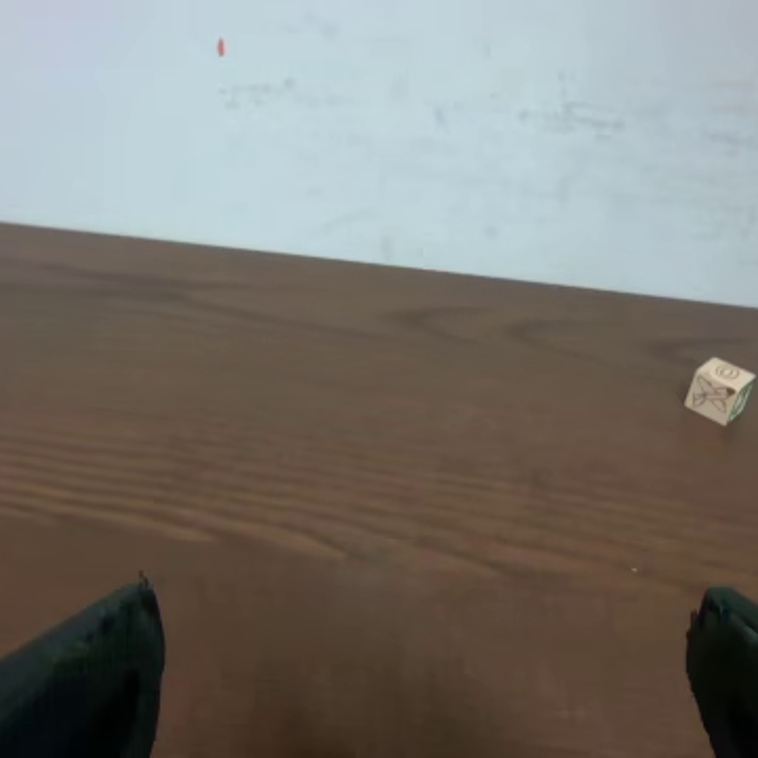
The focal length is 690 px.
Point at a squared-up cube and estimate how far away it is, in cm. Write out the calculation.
Location: (721, 388)
Edge pixels: (707, 418), (731, 364)
Apparent size = √((731 - 707)² + (418 - 364)²) = 59 px
Physical size ≈ 3.8 cm
Distance = focal length · physical size / apparent size = 690 · 3.8 / 59 = 44.4 cm
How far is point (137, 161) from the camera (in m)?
0.577
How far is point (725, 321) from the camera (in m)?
0.580
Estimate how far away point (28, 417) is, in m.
0.381
